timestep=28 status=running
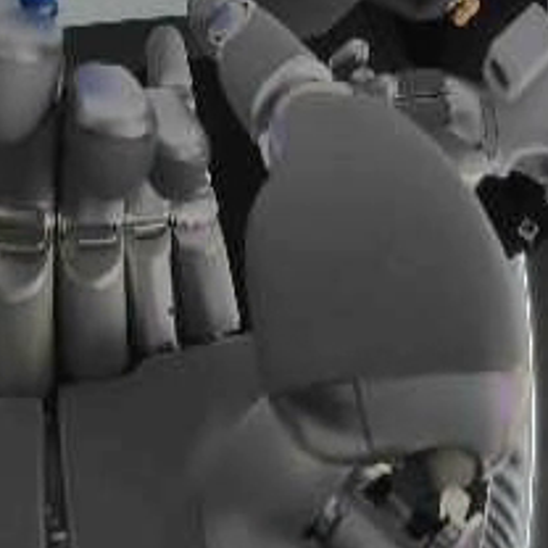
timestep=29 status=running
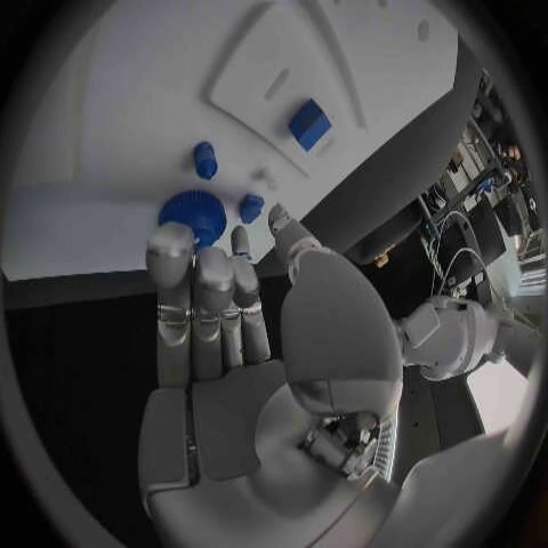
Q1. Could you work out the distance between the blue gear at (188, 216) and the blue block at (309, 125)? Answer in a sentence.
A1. It comes to 10 cm.

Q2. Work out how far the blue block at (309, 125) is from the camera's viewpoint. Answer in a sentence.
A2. The depth is 8 cm.

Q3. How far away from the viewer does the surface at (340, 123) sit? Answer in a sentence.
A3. It's about 10 cm away.

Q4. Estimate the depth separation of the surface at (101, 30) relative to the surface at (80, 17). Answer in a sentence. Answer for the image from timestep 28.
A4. Depth difference is 3 cm.

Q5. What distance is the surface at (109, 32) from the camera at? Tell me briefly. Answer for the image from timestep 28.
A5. About 23 cm.

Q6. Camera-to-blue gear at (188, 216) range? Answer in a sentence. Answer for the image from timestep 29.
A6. That's 11 cm.

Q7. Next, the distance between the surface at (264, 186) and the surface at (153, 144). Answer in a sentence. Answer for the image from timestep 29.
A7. That's roughly 10 cm.

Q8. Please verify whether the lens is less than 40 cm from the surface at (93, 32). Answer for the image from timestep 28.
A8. Yes.

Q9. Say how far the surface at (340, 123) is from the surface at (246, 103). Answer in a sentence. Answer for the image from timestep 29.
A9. I get 8 cm.

